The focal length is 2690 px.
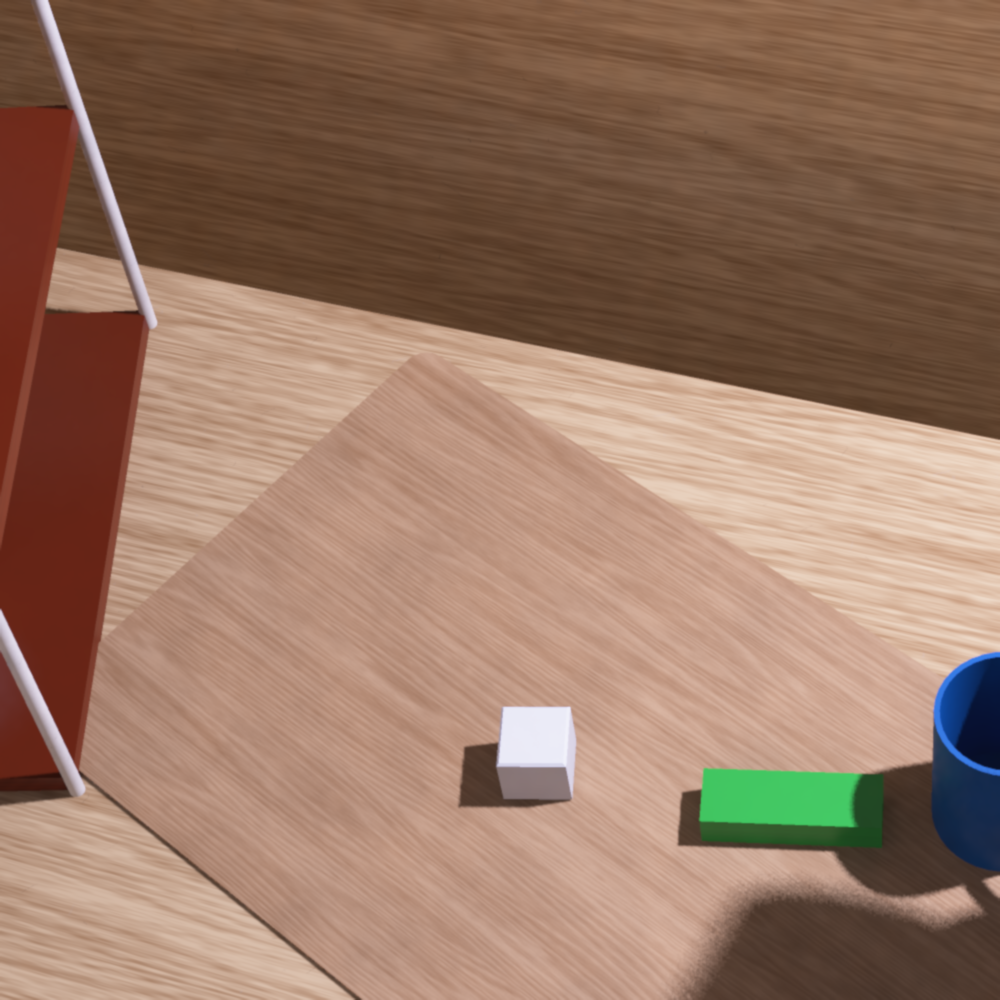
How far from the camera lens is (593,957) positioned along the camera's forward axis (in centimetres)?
141.1

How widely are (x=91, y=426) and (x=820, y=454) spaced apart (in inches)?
17.51

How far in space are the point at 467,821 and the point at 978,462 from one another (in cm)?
37.3

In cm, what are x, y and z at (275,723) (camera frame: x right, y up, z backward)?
(-12.7, -12.6, -152.1)

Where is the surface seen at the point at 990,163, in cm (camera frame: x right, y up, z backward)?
(30.0, 20.6, -164.6)

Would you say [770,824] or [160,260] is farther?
[160,260]

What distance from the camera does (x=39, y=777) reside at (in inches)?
59.26

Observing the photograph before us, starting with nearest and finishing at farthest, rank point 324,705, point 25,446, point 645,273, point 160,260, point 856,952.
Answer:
1. point 856,952
2. point 324,705
3. point 25,446
4. point 645,273
5. point 160,260

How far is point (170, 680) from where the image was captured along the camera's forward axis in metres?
1.547

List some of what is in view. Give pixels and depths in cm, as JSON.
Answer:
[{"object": "block", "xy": [792, 807], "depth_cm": 142.6}]

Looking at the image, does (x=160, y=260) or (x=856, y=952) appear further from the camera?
(x=160, y=260)

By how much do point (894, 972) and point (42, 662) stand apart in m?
0.517

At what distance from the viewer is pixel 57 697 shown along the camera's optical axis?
5.038 feet

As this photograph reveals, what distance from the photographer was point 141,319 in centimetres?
169.9

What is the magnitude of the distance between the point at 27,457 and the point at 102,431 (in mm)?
48

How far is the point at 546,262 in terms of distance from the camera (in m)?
1.877

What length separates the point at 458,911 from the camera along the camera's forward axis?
1.437 metres

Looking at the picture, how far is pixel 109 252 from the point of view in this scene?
6.739ft
